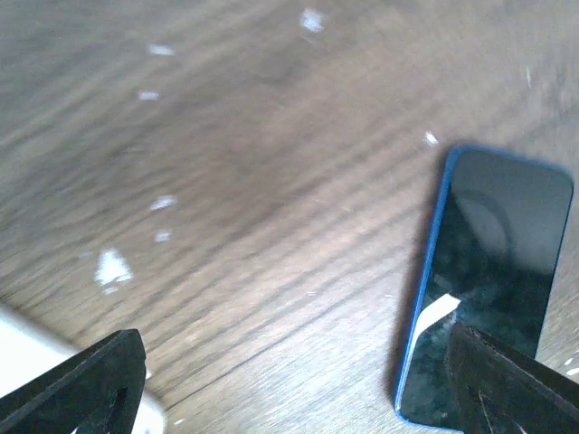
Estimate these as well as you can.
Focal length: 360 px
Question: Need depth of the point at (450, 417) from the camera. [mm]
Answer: 183 millimeters

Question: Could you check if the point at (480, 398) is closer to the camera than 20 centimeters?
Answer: Yes

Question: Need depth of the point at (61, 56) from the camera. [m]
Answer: 0.172 meters

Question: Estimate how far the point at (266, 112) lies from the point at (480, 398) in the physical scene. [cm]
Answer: 14.8 centimeters

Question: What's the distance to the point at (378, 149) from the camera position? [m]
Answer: 0.183 meters

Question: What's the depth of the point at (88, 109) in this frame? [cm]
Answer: 17.4 centimeters

